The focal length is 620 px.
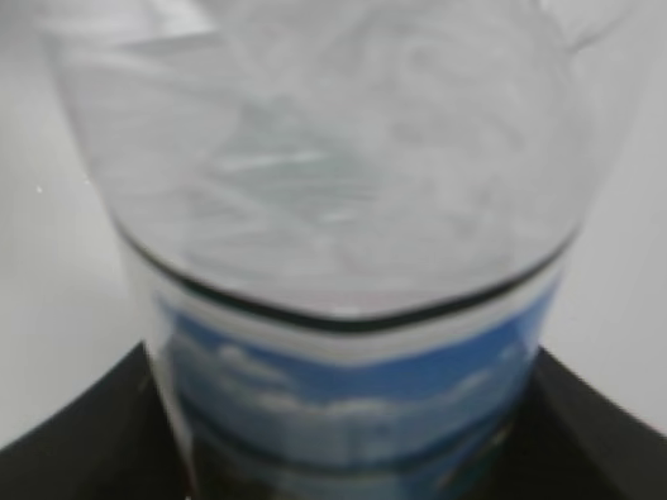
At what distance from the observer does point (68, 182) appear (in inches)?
9.39

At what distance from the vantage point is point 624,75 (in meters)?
0.362

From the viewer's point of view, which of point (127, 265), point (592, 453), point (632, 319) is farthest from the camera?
point (632, 319)

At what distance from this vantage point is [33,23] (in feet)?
0.852

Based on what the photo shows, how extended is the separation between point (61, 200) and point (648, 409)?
11.33 inches

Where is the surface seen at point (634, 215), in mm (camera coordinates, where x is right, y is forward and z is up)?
(163, 337, 19)

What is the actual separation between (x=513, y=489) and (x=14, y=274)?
180 mm

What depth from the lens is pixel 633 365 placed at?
1.061 ft

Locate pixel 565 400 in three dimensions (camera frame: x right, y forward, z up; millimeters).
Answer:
(30, 83, -20)

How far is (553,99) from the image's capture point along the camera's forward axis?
1.114ft

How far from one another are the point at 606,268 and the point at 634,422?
0.932 ft

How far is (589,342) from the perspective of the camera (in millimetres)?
341

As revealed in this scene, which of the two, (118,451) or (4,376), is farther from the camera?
(4,376)

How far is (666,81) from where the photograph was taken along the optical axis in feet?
1.176

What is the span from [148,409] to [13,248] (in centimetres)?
15.5

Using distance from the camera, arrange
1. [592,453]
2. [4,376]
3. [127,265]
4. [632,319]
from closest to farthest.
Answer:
1. [592,453]
2. [4,376]
3. [127,265]
4. [632,319]

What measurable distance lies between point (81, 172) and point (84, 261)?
38 mm

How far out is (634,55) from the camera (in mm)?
370

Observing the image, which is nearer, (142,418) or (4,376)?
(142,418)

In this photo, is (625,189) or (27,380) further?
(625,189)

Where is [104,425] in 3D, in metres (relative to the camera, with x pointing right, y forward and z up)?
(-0.029, 0.080, -0.022)

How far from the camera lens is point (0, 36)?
0.806ft

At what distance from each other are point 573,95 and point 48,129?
0.274m
